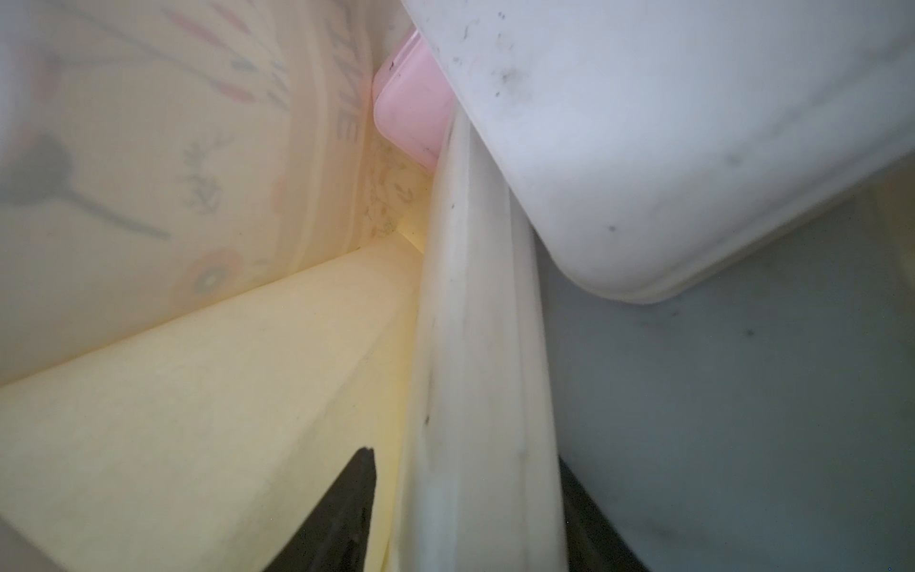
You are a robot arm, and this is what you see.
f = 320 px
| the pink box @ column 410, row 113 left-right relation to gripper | left |
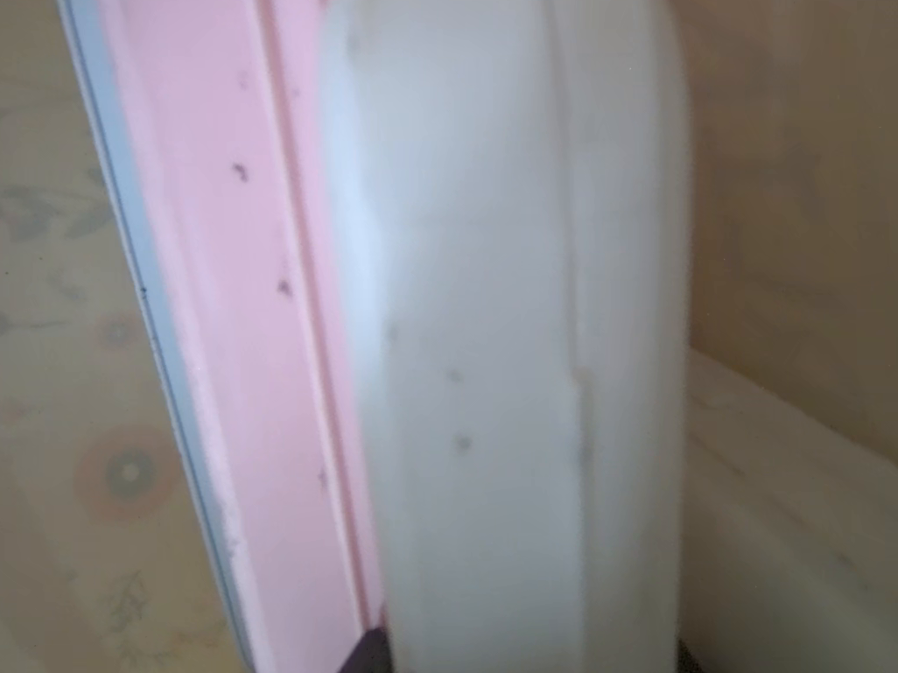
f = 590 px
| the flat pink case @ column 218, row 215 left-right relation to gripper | left |
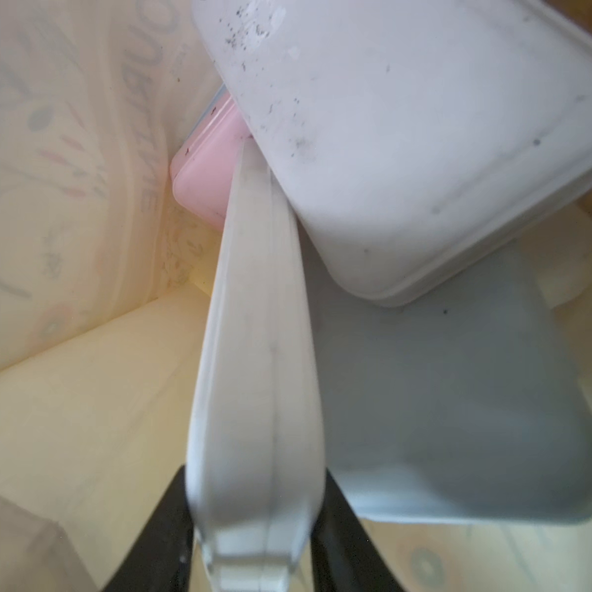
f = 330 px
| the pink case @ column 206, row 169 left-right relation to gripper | left |
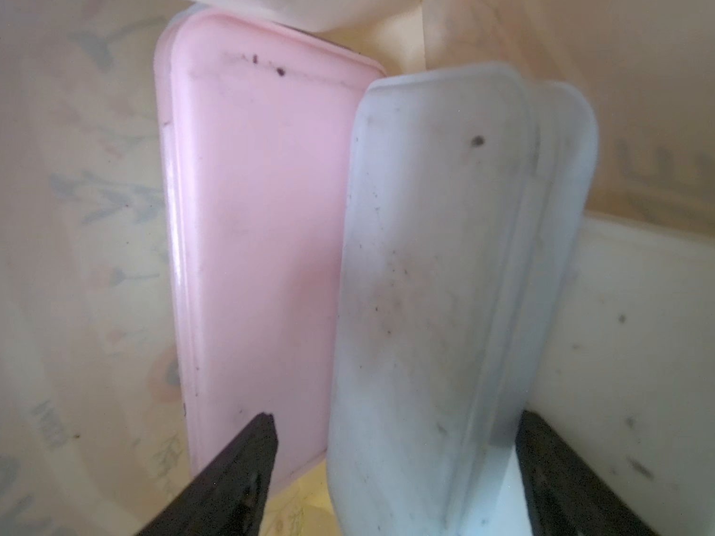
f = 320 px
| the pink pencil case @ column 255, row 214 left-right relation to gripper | left |
